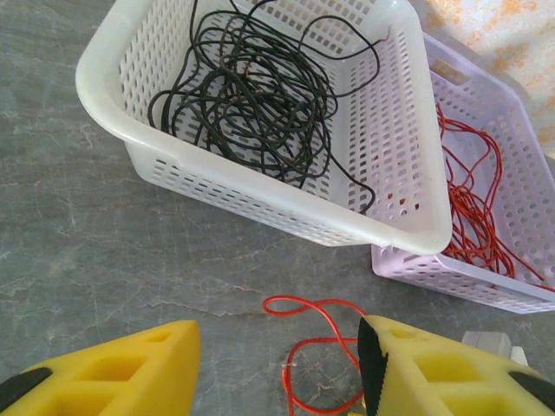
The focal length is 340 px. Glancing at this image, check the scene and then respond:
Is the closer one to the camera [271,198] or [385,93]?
[271,198]

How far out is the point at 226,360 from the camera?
0.24m

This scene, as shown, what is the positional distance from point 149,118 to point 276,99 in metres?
0.14

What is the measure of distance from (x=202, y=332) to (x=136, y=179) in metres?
0.13

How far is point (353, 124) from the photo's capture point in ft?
1.28

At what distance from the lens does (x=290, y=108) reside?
361 mm

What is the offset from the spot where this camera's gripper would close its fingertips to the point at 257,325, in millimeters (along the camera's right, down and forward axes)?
(-13, 56, 171)

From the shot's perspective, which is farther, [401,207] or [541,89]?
[541,89]

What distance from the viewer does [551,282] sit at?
400 mm

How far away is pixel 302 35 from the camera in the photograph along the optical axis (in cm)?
43.3

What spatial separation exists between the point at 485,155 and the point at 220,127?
16.64 inches

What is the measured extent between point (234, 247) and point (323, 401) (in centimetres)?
13.9

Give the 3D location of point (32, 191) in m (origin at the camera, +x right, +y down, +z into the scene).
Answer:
(-0.165, -0.012, 0.232)

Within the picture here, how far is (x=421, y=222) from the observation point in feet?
0.86

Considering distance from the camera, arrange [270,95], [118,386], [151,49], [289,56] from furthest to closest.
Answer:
[289,56]
[270,95]
[151,49]
[118,386]

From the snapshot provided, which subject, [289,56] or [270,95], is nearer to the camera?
[270,95]

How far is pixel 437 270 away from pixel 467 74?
1.097ft

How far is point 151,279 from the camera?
0.799 feet

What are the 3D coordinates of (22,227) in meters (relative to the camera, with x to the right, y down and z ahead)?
(-0.163, 0.012, 0.220)

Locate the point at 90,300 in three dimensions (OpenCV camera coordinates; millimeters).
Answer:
(-119, 60, 221)

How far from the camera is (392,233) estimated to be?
0.724ft

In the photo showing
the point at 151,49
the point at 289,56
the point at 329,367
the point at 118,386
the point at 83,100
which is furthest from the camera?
the point at 289,56

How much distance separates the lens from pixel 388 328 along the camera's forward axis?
81 millimetres

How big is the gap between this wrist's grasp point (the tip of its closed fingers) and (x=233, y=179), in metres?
0.11

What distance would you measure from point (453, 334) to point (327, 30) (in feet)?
1.27

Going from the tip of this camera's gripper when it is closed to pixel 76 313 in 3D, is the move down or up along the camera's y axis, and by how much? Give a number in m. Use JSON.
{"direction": "down", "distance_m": 0.032}

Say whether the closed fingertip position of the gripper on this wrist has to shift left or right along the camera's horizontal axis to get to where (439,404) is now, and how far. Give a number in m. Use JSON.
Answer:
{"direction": "right", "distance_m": 0.025}
